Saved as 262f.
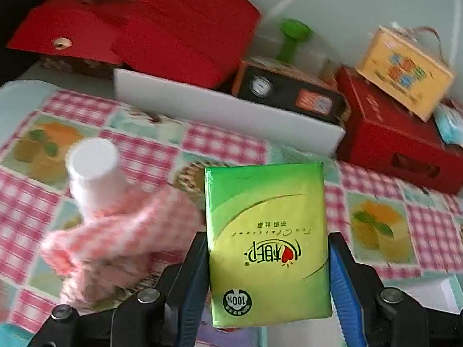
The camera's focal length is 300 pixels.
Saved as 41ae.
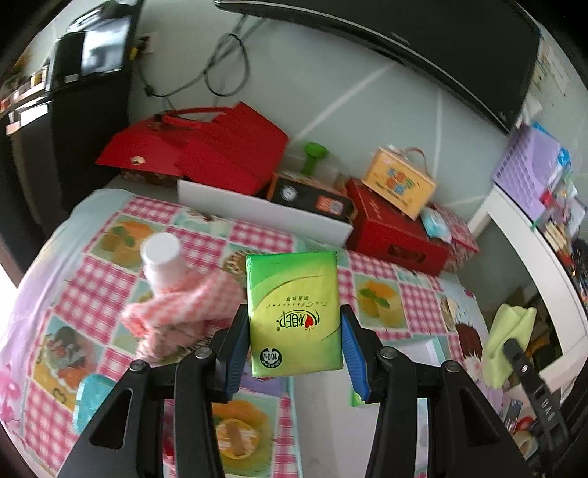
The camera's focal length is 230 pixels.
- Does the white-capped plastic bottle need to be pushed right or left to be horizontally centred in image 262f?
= right
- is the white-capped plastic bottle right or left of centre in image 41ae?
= left
